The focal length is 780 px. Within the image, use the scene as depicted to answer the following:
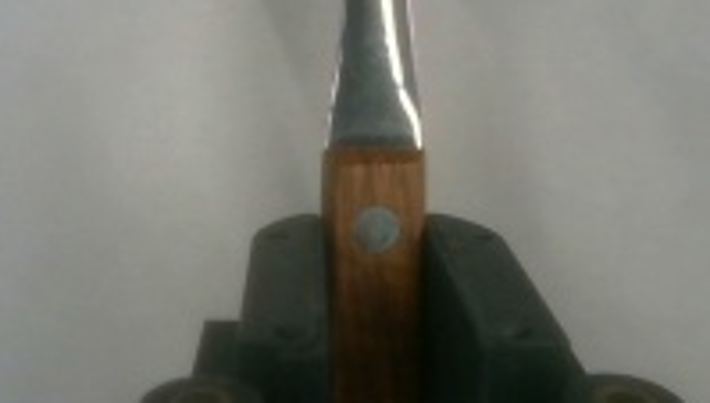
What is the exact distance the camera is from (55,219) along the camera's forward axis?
0.459 ft

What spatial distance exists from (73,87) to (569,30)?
0.094 m

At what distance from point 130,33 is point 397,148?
0.257 ft

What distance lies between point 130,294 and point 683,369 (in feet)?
0.337

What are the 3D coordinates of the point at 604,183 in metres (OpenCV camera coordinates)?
(0.046, -0.003, 0.149)

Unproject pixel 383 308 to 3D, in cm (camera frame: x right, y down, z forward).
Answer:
(0.3, 1.2, 8.6)

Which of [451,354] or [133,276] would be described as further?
[133,276]

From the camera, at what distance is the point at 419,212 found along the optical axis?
8.8 cm

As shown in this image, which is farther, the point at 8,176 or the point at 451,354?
the point at 8,176

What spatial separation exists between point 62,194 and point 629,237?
0.106 meters

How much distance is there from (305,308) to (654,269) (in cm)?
9.4

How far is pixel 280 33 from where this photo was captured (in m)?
0.147

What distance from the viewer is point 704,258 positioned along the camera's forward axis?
0.149 m

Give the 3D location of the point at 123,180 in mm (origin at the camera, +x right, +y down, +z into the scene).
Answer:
(-43, -4, 142)

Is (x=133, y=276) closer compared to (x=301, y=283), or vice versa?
(x=301, y=283)

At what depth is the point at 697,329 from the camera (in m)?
0.147

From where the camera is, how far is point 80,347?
0.452 ft

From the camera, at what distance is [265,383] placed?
6.9 cm

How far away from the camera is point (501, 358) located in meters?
0.070

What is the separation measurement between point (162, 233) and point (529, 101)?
0.073m

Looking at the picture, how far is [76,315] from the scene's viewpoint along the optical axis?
0.138m
